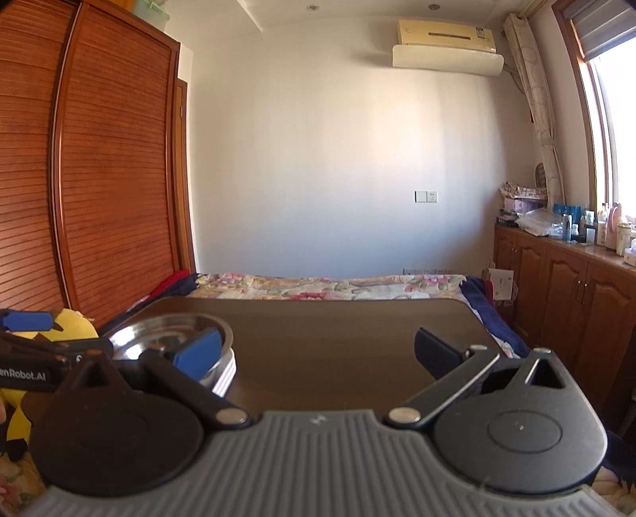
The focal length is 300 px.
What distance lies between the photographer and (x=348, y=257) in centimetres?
220.5

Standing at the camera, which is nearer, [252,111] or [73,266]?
[73,266]

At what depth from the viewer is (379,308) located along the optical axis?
0.521 metres

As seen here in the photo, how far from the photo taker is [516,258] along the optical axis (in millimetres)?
1640

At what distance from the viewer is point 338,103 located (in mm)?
1948

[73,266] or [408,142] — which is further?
[408,142]

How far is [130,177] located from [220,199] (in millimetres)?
1234

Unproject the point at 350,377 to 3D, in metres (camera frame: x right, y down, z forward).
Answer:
(0.033, 0.134, 0.329)

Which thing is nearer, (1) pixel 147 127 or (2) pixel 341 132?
(1) pixel 147 127

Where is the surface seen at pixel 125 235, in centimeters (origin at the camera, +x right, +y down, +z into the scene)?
(-82.8, -12.4, 102.6)

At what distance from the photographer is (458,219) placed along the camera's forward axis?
2009mm

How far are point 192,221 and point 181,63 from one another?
4.766 feet

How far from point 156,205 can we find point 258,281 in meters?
0.684

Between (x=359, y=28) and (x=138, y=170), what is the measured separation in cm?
197.0

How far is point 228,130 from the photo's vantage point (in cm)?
210.7

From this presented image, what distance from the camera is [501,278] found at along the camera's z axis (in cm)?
175.3

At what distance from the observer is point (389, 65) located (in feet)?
5.951

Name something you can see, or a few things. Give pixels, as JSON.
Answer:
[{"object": "white plates", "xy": [225, 374]}]
